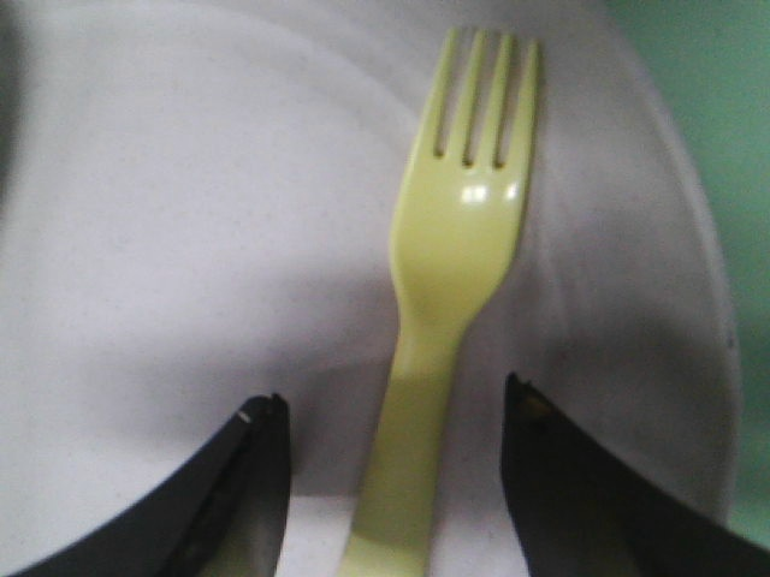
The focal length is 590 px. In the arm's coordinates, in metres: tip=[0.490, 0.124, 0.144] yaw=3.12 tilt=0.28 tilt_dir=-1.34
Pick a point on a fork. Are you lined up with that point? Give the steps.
Fork: at (463, 189)
Spot straight below the gripper: (398, 426)
Error right in the picture ≈ 0.014 m
Error up in the picture ≈ 0.047 m
Picture right, in the arm's axes = (cos(yaw), sin(yaw)) = (cos(3.12), sin(3.12)) = (-1.000, 0.022)
Picture up, in the arm's axes = (-sin(yaw), cos(yaw)) = (-0.022, -1.000)
Move = error right · picture right + error up · picture up = 0.014 · (-1.000, 0.022) + 0.047 · (-0.022, -1.000) = (-0.015, -0.047) m
Goal = tip + move = (0.490, 0.124) + (-0.015, -0.047) = (0.475, 0.077) m
Distance to move = √((-0.015)² + (-0.047)²) = 0.049 m
Lined up (within 0.02 m)? 0.049 ≥ 0.02, so no
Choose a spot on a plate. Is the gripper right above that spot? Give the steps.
Plate: at (207, 159)
Spot straight below the gripper: (398, 426)
Error right in the picture ≈ -0.039 m
Error up in the picture ≈ 0.056 m
Picture right, in the arm's axes = (cos(yaw), sin(yaw)) = (cos(3.12), sin(3.12)) = (-1.000, 0.022)
Picture up, in the arm's axes = (-sin(yaw), cos(yaw)) = (-0.022, -1.000)
Move = error right · picture right + error up · picture up = -0.039 · (-1.000, 0.022) + 0.056 · (-0.022, -1.000) = (0.038, -0.057) m
Goal = tip + move = (0.490, 0.124) + (0.038, -0.057) = (0.528, 0.067) m
Distance to move = √(0.038² + (-0.057)²) = 0.069 m
Lined up (within 0.02 m)? 0.069 ≥ 0.02, so no
